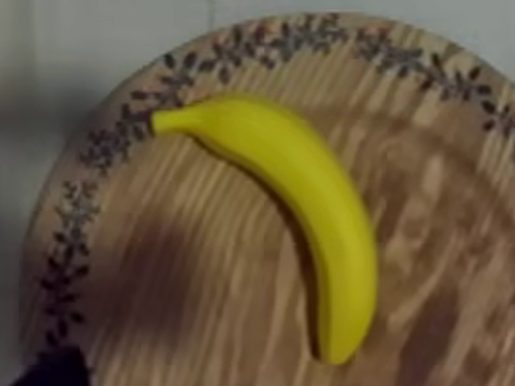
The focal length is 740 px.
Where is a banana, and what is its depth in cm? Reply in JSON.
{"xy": [301, 206], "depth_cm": 38.7}
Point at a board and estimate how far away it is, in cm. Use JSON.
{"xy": [472, 331], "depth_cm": 40.2}
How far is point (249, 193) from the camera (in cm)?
40.2
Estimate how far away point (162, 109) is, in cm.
39.9
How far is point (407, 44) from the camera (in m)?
0.420
